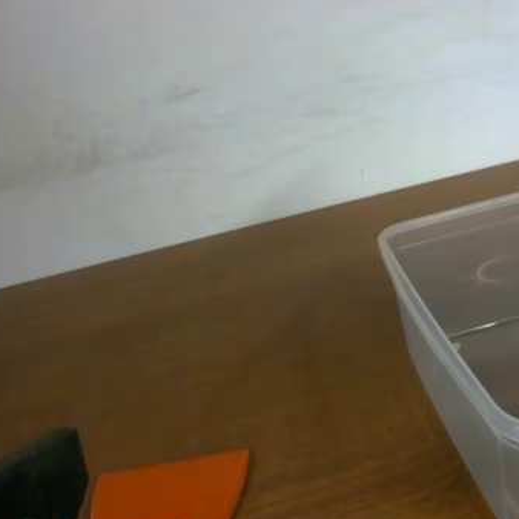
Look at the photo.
Which vertical direction in the image takes the gripper away from the orange scraper, down or up? up
The orange scraper left of the hand? Write 1 for yes and 0 for no. 1
